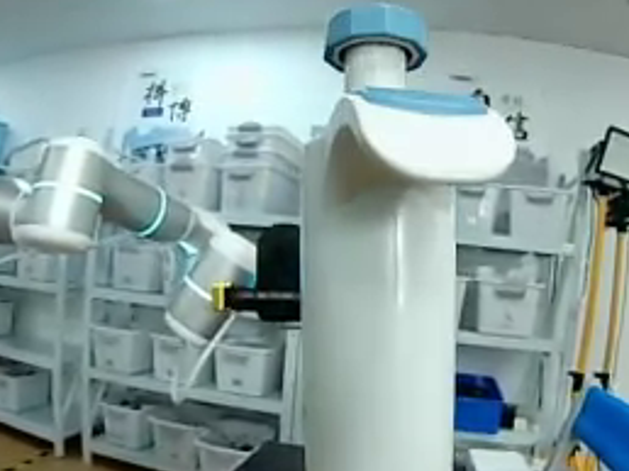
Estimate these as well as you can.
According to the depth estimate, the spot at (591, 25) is 2.34 m from the camera.
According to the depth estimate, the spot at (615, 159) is 1.74 m from the camera.
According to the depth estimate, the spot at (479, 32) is 2.73 m from the camera.
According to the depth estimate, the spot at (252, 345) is 2.43 m from the camera.
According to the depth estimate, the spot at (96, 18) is 2.96 m from the camera.
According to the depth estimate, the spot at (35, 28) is 3.04 m from the camera.
